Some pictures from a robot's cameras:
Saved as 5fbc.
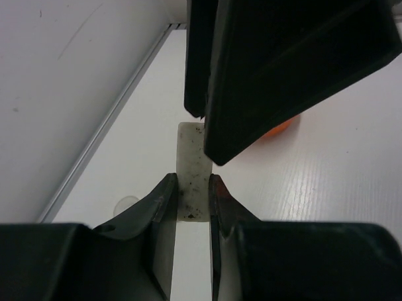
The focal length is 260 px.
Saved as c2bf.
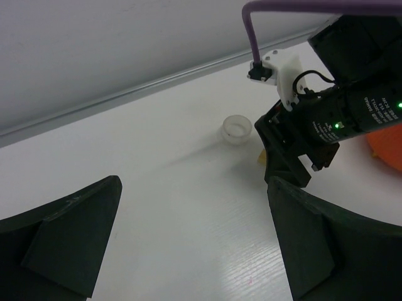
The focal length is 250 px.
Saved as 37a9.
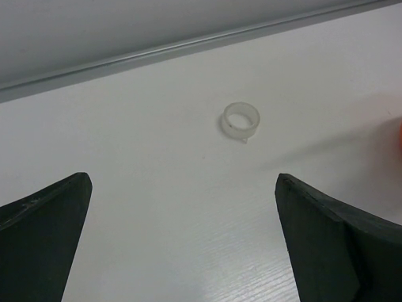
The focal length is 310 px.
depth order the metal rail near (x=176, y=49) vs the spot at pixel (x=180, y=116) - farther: The metal rail near (x=176, y=49)
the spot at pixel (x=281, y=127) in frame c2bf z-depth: 290mm
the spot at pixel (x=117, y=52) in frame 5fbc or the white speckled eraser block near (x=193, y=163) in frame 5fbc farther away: The spot at pixel (x=117, y=52) in frame 5fbc
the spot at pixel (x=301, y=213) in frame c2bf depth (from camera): 99mm
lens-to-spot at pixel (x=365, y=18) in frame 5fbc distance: 81mm
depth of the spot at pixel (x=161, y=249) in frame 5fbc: 88mm
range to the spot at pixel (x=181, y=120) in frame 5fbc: 516mm
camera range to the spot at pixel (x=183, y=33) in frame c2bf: 491mm
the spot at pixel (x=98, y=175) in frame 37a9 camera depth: 375mm
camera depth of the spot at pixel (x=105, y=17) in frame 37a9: 463mm
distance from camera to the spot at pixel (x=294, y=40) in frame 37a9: 539mm
